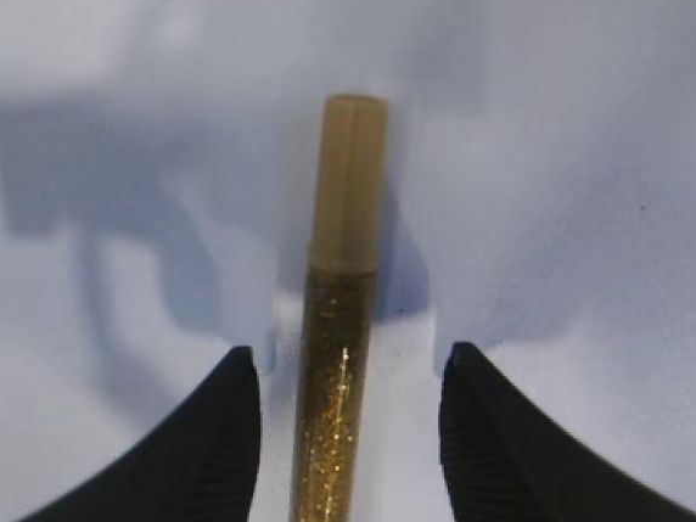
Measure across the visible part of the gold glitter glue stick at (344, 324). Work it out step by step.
Physical span ~ 1.3 cm
Edge pixels: (303, 320), (369, 327)
Span in pixels = sqrt((369 - 303)**2 + (327 - 320)**2) = 66 px
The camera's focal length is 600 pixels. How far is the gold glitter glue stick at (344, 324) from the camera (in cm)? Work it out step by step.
Depth = focal length * physical span / span in pixels = 600 * 1.3 / 66 = 11.8 cm
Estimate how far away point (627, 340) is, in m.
0.129
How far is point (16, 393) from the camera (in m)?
0.143
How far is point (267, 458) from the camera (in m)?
0.145
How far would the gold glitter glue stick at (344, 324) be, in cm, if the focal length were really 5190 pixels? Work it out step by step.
Depth = focal length * physical span / span in pixels = 5190 * 1.3 / 66 = 102.2 cm
